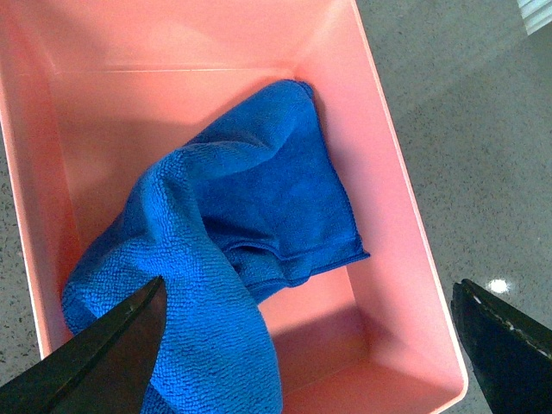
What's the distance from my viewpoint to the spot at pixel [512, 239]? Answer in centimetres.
The spot at pixel [512, 239] sits about 42.7 centimetres away.
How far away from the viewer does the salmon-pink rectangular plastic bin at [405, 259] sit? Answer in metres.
0.244 metres or so.
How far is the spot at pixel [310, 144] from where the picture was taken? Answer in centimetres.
Roughly 30.5 centimetres.
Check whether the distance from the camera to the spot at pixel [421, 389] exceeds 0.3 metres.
no
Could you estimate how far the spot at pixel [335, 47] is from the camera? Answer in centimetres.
Approximately 26.6 centimetres.
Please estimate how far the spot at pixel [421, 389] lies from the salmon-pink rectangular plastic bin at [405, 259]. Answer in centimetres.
roughly 9.1 centimetres
